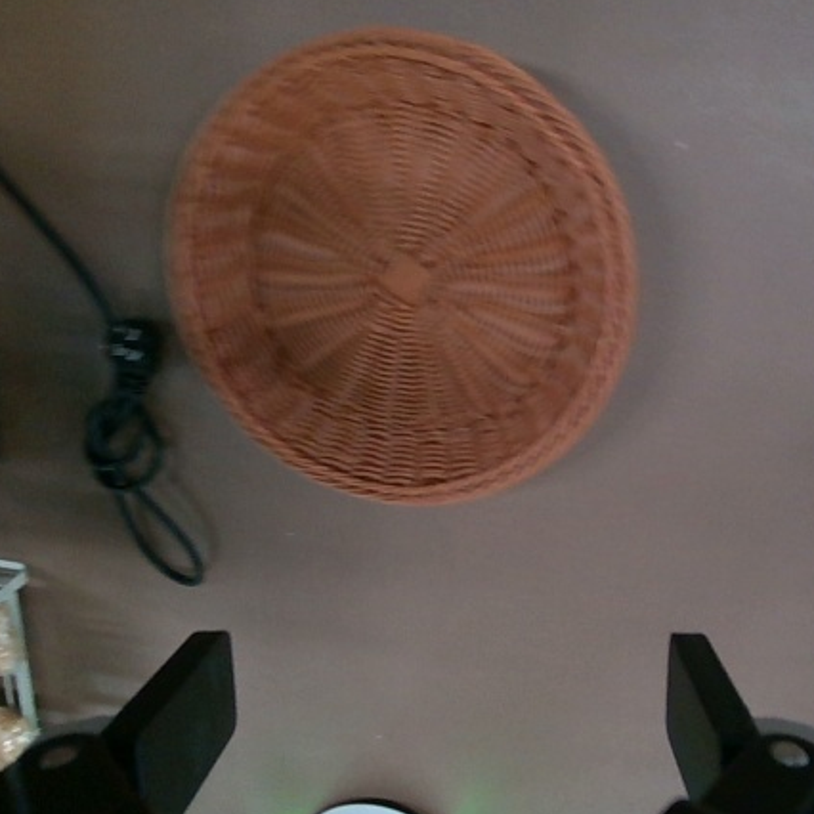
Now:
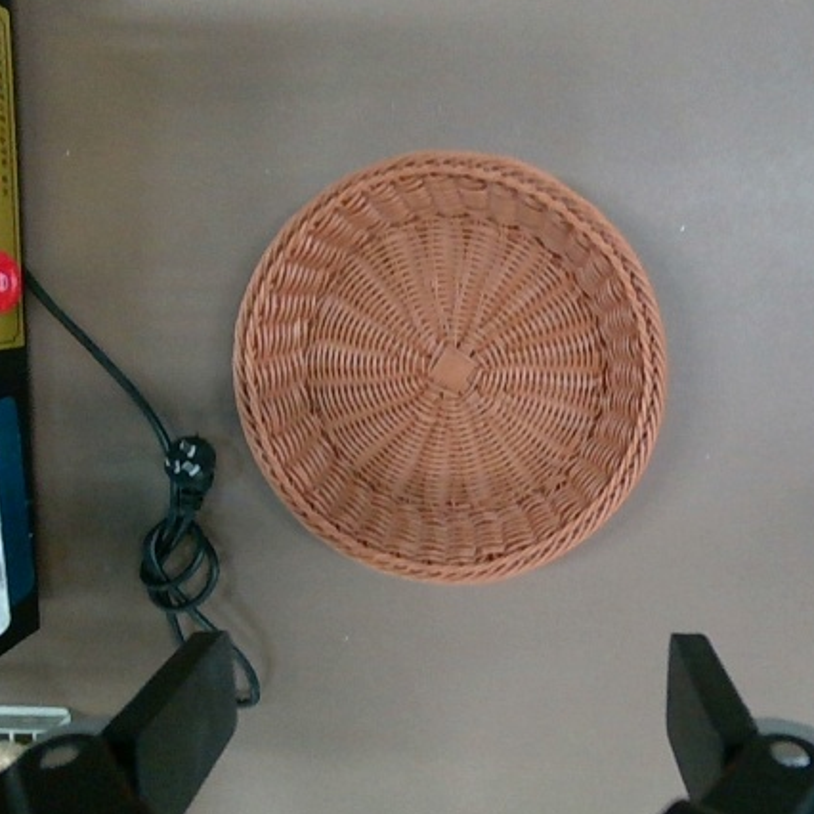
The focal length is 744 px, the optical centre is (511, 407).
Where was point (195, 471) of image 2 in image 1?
[136, 356]
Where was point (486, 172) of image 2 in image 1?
[451, 62]
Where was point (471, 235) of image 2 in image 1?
[437, 130]
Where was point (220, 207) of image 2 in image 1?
[163, 66]
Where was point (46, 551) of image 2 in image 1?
out of view
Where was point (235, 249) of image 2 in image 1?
[180, 117]
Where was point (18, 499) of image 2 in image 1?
out of view
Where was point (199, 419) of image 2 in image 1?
[143, 298]
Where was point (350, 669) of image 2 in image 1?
[292, 563]
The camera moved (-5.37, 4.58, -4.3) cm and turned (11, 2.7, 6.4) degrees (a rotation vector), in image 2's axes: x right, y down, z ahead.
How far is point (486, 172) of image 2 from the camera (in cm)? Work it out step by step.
Same point in image 1: (451, 62)
Lens distortion: small
With the camera's turn undone = (451, 62) rotated by (-11, -2.7, -6.4) degrees = (392, 231)
Shift in x = 392 - 486 = -94 px
Pixels from centre = 392 - 511 = -119 px
Depth = (focal length * move right - pixels from centre * move ahead) / shift = (744 * (-5.37) - (-119) * (-4.3)) / (-94) = (-3995.28 - 511.7) / (-94) = -4506.98 / (-94) = 47.9 cm
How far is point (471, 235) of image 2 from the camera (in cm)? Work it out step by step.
Same point in image 1: (437, 130)
Lens distortion: small
With the camera's turn undone = (437, 130) rotated by (-11, -2.7, -6.4) degrees = (384, 293)
Shift in x = 384 - 471 = -87 px
Pixels from centre = 384 - 511 = -127 px
Depth = (focal length * move right - pixels from centre * move ahead) / shift = (744 * (-5.37) - (-127) * (-4.3)) / (-87) = (-3995.28 - 546.1) / (-87) = -4541.38 / (-87) = 52.2 cm
